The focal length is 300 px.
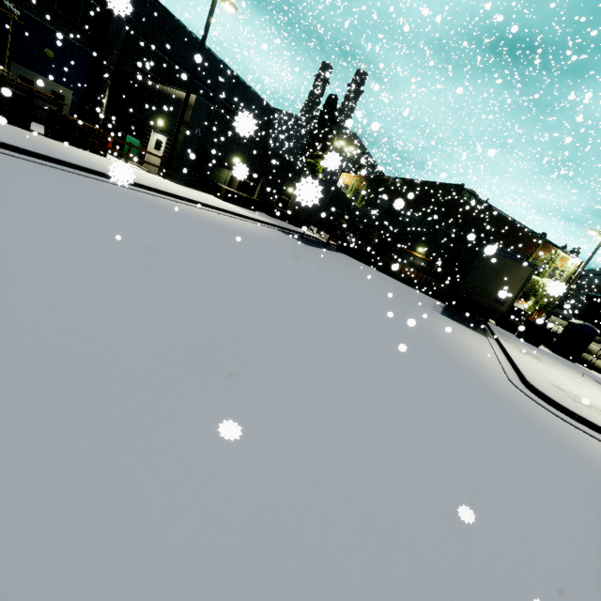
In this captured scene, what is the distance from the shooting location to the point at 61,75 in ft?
59.5

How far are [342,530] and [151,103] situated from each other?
78.4ft

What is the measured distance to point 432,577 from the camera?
226cm

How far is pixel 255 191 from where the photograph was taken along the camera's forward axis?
25.0 meters

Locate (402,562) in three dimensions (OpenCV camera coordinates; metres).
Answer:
(0.77, 1.98, 2.28)

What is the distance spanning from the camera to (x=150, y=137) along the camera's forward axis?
19172 millimetres

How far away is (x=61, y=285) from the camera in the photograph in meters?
3.73

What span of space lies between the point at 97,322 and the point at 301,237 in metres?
21.6

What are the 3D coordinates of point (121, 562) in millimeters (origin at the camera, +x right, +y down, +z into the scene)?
(-952, 1396, 1599)

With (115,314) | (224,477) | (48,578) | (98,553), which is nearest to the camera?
(48,578)

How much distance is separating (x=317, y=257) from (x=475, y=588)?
596 inches

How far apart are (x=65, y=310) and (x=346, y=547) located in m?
3.57

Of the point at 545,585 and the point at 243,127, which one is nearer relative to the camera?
the point at 243,127

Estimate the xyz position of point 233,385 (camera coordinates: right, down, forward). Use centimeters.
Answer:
(-75, 95, 335)

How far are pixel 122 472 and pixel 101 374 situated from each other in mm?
1044

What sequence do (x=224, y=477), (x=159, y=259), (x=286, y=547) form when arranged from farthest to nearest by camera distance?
1. (x=159, y=259)
2. (x=224, y=477)
3. (x=286, y=547)

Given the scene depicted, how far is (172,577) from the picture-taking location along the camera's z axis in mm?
1633

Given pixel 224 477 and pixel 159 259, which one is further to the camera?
pixel 159 259

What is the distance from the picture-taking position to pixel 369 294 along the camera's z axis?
42.1 ft

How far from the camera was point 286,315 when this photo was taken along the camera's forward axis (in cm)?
613

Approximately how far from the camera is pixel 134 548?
168cm

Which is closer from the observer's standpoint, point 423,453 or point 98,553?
point 98,553

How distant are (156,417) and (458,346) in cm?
1057
